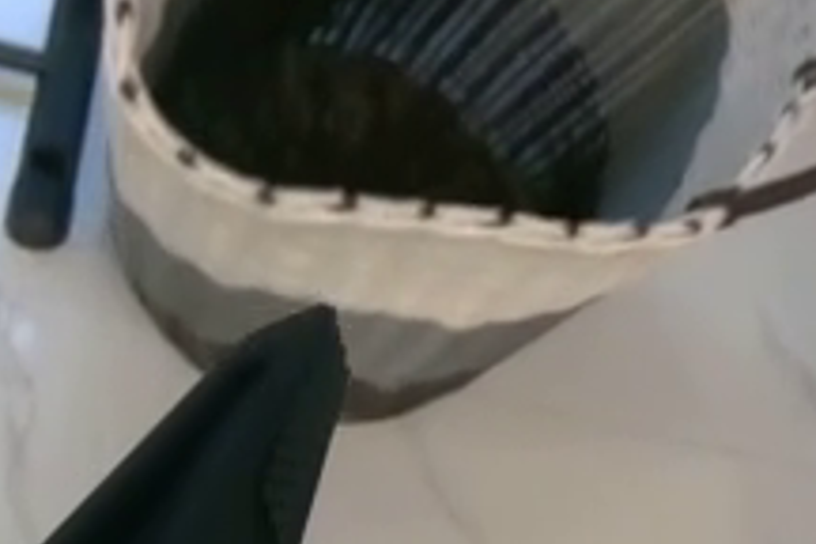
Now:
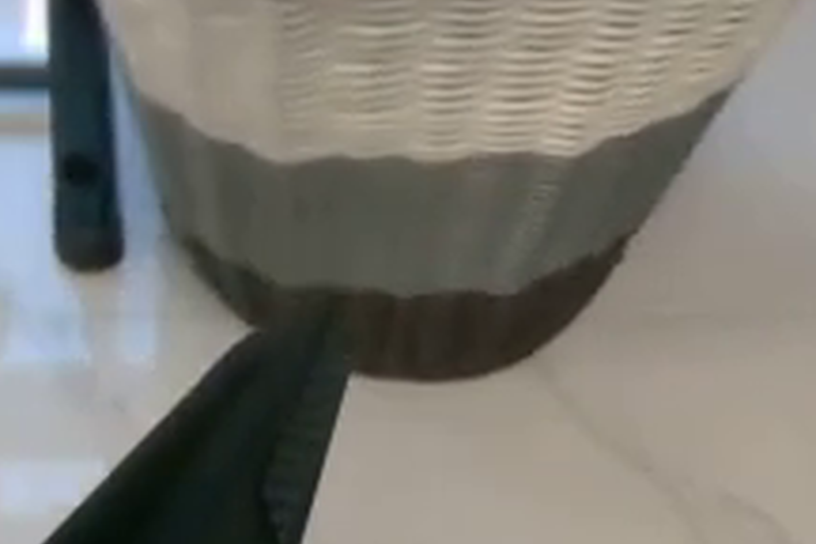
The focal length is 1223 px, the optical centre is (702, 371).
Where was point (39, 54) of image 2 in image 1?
[37, 44]
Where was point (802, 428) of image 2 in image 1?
[620, 533]
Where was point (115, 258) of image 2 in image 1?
[57, 242]
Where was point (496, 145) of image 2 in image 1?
[403, 312]
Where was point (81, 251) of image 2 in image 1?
[29, 231]
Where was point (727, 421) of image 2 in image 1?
[556, 511]
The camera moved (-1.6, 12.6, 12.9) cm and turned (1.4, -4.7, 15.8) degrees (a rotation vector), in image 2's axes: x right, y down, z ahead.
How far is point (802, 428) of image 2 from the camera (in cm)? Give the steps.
Same point in image 1: (620, 533)
Lens distortion: small
Without the rotation = (620, 533) rotated by (-1.4, 4.7, -15.8) degrees = (771, 566)
Parallax in y = 566 - 428 = 138 px
Pixels from centre = 566 - 371 = 195 px
Depth = (focal length * move down - pixels from centre * move ahead) / parallax = (1223 * 12.6 - 195 * 12.9) / 138 = (15409.8 - 2515.5) / 138 = 12894.3 / 138 = 93.4 cm
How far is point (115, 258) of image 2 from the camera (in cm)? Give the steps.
Same point in image 1: (57, 242)
Lens distortion: small
Without the rotation = (57, 242) rotated by (-1.4, 4.7, -15.8) degrees = (173, 436)
Parallax in y = 436 - 258 = 178 px
Pixels from centre = 436 - 371 = 65 px
Depth = (focal length * move down - pixels from centre * move ahead) / parallax = (1223 * 12.6 - 65 * 12.9) / 178 = (15409.8 - 838.5) / 178 = 14571.3 / 178 = 81.9 cm
